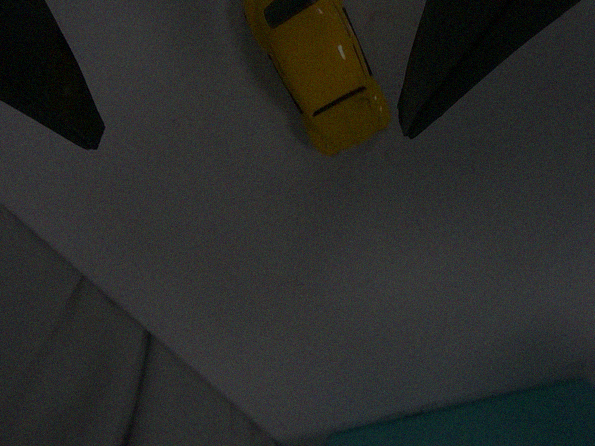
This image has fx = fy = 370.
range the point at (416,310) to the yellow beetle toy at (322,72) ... 248 mm
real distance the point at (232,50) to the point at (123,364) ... 253 mm
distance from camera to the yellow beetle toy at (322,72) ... 175 mm
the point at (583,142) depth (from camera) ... 243 mm
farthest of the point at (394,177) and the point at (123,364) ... the point at (123,364)
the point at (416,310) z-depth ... 343 mm
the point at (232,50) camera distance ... 203 mm
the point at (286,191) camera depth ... 260 mm
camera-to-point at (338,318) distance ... 346 mm
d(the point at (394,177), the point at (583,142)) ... 125 mm
